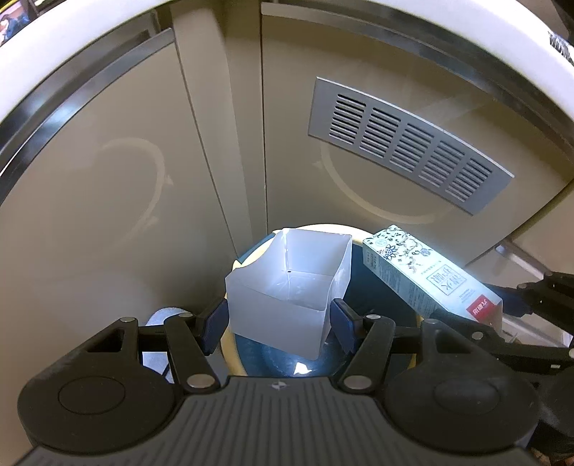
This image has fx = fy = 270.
Question: I want to know how far the point at x=236, y=104 is from the camera. No need to be exact.
Answer: 31 cm

Question: Give me the depth of the point at x=277, y=25. No need to be exact.
Answer: 19 cm

Question: Quick one: depth of the point at x=112, y=191? No need to be exact.
Answer: 20 cm

